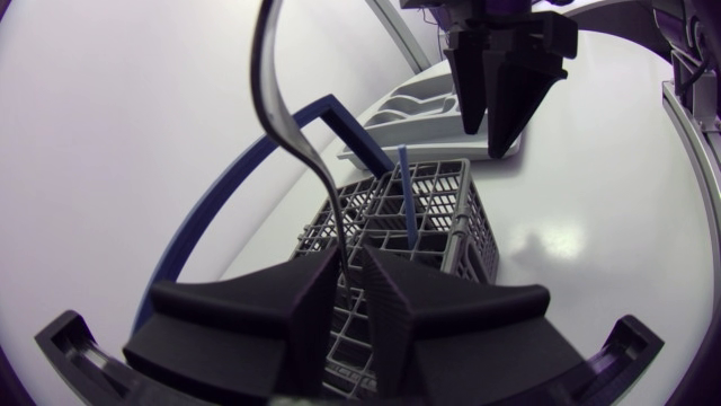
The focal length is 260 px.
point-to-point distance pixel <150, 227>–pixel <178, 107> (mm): 322
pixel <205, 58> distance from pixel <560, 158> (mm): 841
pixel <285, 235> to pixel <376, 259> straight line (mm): 495
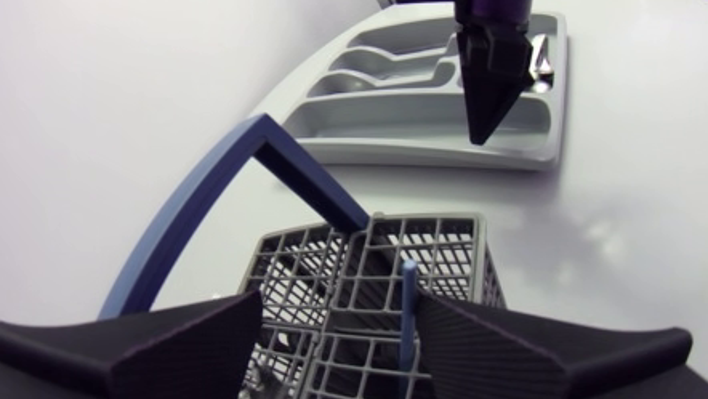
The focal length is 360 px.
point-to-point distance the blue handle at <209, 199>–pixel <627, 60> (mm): 466
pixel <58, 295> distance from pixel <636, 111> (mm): 855
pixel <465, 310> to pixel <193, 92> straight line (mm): 726
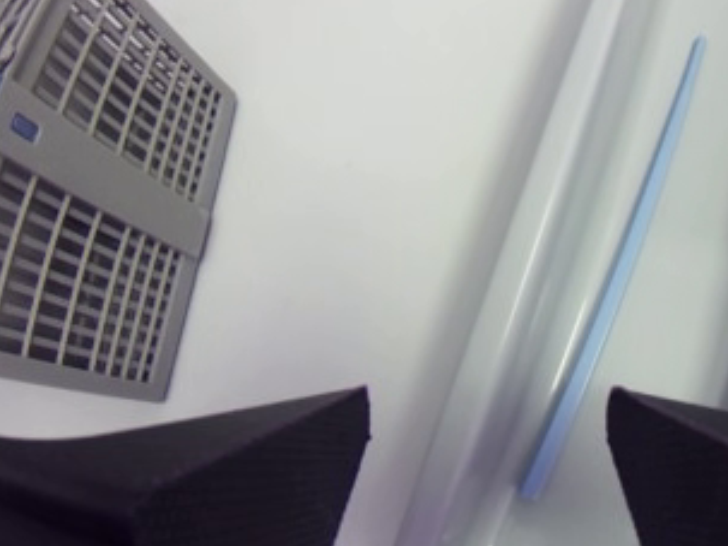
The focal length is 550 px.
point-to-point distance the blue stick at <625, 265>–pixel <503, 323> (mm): 57
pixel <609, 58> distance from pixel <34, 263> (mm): 185
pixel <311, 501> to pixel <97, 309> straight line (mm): 132
